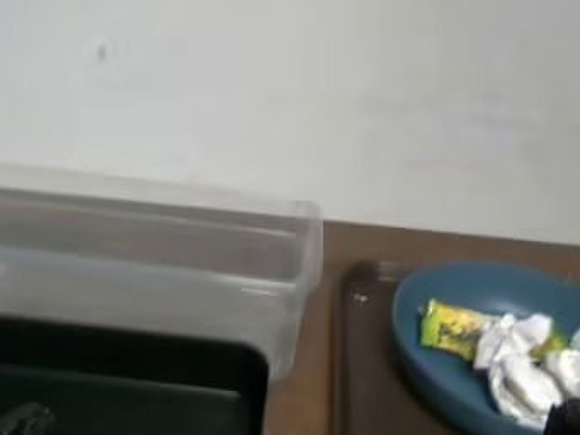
- Does the dark blue bowl near (490,288) appear somewhere other than right of the photo's centre?
- No
- A hand reaching in from which edge of the photo is less likely to knock the yellow snack wrapper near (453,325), right or left?
- Left
- Would it be wrong to say the gripper is to the left of the yellow snack wrapper in the wrist camera image?
- No
